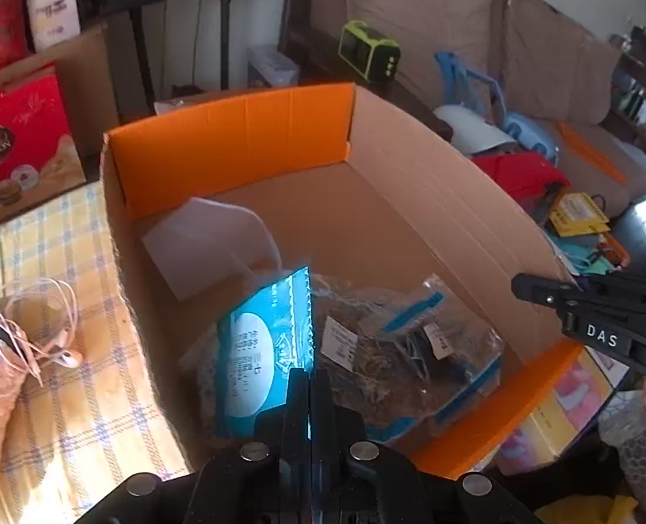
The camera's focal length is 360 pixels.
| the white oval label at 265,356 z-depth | 0.156 m |
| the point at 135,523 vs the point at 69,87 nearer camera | The point at 135,523 |
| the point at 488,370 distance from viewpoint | 0.242 m |
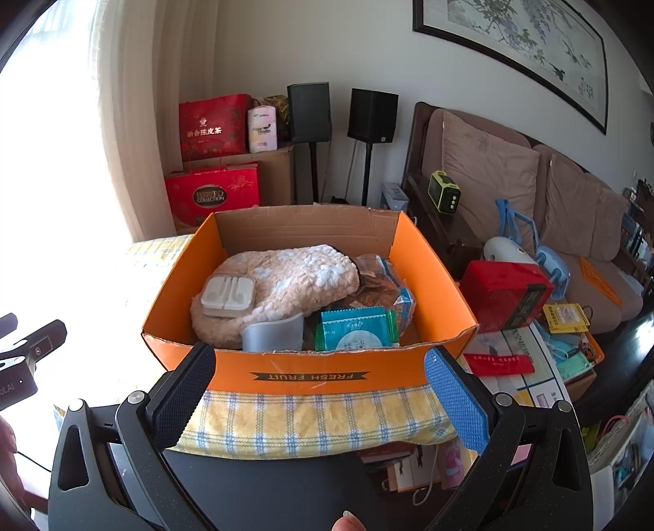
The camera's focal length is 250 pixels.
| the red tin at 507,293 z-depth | 0.334 m |
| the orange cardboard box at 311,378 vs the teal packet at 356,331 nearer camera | The orange cardboard box |
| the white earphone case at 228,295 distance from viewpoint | 0.272 m |
